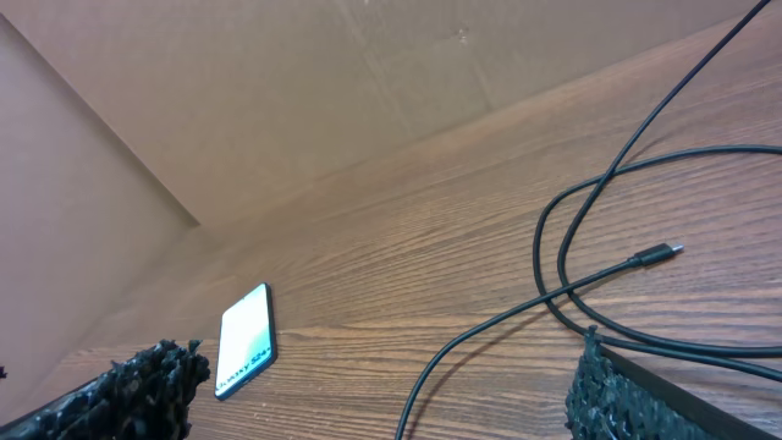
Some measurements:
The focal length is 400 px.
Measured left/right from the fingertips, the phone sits 16 cm left.
